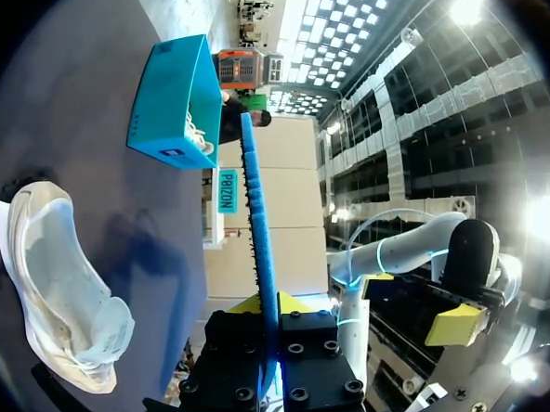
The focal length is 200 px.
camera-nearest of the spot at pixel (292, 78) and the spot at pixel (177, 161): The spot at pixel (177, 161)
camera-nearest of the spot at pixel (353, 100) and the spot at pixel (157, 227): The spot at pixel (157, 227)
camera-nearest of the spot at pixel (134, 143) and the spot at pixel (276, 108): The spot at pixel (134, 143)
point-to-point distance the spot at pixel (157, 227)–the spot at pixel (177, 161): 0.20 metres
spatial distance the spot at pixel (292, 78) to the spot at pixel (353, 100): 2.40 metres
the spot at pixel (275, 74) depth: 3.00 metres
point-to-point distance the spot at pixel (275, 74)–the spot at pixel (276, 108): 4.58 metres
